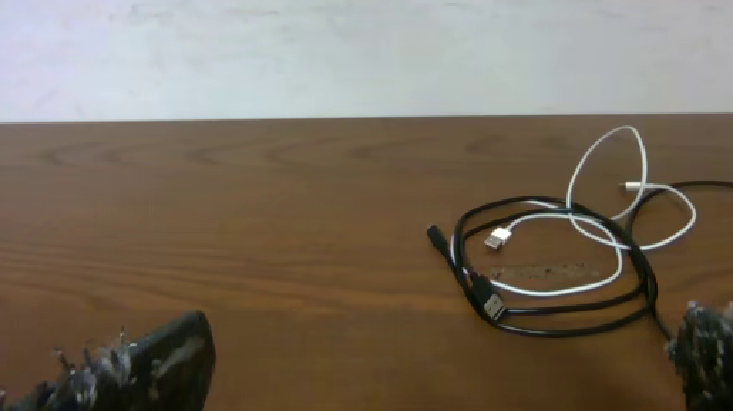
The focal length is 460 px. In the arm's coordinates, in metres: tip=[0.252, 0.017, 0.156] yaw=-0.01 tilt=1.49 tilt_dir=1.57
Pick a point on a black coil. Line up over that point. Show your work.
Black coil: pixel (568, 332)
Going straight down, the gripper lands: below the picture
Error right in the picture ~ 0.076 m
Error up in the picture ~ 0.153 m
Picture right, in the arm's axes = (cos(yaw), sin(yaw)) = (cos(-0.01), sin(-0.01)) = (1.000, -0.010)
Picture up, in the arm's axes = (-sin(yaw), cos(yaw)) = (0.010, 1.000)
Move = error right * picture right + error up * picture up = 0.076 * (1.000, -0.010) + 0.153 * (0.010, 1.000) = (0.078, 0.152) m
Target = tip + move = (0.252, 0.017) + (0.078, 0.152) = (0.330, 0.169) m
Length of the move = sqrt(0.078**2 + 0.152**2) = 0.171 m
Lined up already (within 0.02 m)? 0.171 >= 0.02, so no
